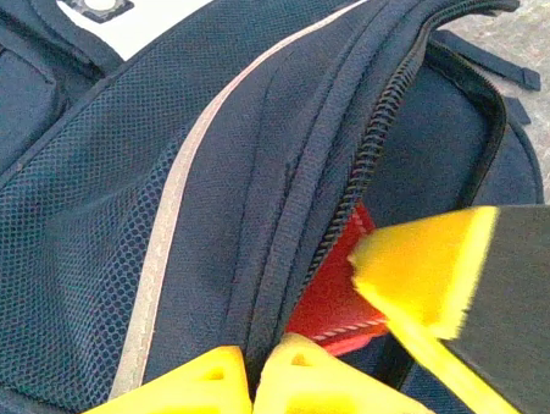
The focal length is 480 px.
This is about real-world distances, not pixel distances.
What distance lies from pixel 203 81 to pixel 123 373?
0.366ft

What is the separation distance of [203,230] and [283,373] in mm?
55

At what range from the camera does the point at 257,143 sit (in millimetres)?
128

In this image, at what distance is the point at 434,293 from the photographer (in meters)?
0.112

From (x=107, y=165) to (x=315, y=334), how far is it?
3.54 inches

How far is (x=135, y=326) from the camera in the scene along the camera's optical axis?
122 millimetres

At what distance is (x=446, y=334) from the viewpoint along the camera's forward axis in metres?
0.105

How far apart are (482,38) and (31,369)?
17.61 inches

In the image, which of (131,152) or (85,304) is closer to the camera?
(85,304)

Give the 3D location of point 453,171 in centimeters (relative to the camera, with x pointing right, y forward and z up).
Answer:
(8.0, 21.8, 1.6)

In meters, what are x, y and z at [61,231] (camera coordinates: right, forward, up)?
(-0.069, 0.153, -0.008)

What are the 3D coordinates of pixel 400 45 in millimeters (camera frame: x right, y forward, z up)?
(30, 115, 39)

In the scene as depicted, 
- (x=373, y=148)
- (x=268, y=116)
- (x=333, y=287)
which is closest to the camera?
(x=373, y=148)

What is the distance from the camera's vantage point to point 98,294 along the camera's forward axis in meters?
0.135

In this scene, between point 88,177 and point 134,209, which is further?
point 88,177

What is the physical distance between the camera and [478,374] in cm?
10.0

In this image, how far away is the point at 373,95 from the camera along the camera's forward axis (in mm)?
108

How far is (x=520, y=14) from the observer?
46.7 centimetres

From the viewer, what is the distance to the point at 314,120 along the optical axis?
10.4cm

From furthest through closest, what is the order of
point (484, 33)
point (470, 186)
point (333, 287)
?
point (484, 33), point (470, 186), point (333, 287)

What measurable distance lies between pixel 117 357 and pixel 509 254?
9.9 centimetres

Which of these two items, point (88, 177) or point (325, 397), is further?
point (88, 177)

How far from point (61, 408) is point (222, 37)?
0.145m
